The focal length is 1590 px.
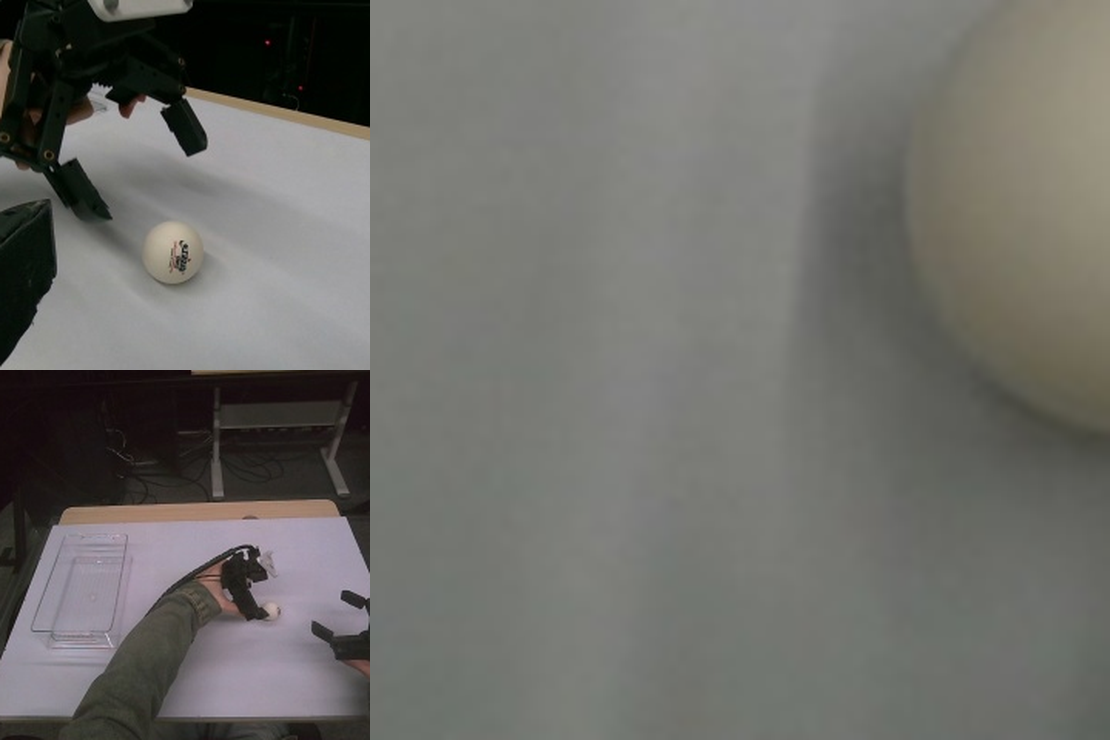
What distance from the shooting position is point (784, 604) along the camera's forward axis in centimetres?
14.9

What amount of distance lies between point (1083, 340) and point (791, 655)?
0.046 metres

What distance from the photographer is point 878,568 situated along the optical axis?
0.148m

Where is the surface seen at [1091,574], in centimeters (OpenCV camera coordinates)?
(3.2, 1.8, 14.6)

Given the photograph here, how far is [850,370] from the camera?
15.2 cm

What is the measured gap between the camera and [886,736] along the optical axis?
0.478 ft

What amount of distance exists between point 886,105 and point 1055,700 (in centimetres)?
5.8

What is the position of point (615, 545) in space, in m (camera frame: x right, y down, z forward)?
(-0.011, 0.016, 0.151)

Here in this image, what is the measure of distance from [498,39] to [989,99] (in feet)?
0.205

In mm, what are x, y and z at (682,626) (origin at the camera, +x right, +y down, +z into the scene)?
(-5, 23, 150)

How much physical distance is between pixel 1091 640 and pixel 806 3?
0.222ft

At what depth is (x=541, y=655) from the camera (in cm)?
15.1

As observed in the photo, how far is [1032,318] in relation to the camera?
0.391ft

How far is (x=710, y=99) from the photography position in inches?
6.20

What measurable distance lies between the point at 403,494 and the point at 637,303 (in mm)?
29

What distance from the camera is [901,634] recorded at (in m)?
0.147

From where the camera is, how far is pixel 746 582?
15.0 cm
